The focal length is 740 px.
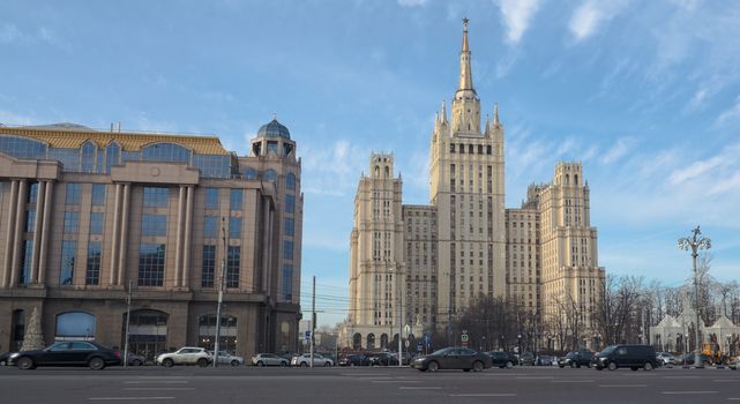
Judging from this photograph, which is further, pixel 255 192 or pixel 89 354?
pixel 255 192

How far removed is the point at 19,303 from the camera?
7206cm

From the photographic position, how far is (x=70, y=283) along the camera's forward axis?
7412cm

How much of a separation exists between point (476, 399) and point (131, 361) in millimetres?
44953

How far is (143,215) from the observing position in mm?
77000

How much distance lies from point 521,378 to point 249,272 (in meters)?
51.8

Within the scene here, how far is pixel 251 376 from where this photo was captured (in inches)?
1096

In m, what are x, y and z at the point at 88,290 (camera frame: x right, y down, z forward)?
(-28.10, 8.81, 73.56)

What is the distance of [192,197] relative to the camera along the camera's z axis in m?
77.1

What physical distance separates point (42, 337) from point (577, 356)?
48000mm

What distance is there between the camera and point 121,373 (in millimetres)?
30734

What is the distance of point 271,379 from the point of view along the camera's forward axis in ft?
84.6

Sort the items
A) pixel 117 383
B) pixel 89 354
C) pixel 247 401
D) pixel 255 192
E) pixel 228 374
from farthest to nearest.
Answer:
pixel 255 192
pixel 89 354
pixel 228 374
pixel 117 383
pixel 247 401

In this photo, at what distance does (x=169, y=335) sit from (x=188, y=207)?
43.0 ft

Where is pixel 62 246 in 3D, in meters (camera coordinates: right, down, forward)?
(-31.23, 4.52, 75.00)

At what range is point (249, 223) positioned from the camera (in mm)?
78312

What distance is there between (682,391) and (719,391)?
1170mm

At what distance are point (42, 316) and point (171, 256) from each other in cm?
1346

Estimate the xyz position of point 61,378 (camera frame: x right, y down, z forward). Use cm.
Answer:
(-1034, 591, 2473)

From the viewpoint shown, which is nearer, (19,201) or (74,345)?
(74,345)

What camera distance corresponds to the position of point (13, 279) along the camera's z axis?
7269 centimetres

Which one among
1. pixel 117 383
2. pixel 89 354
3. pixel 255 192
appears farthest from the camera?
pixel 255 192
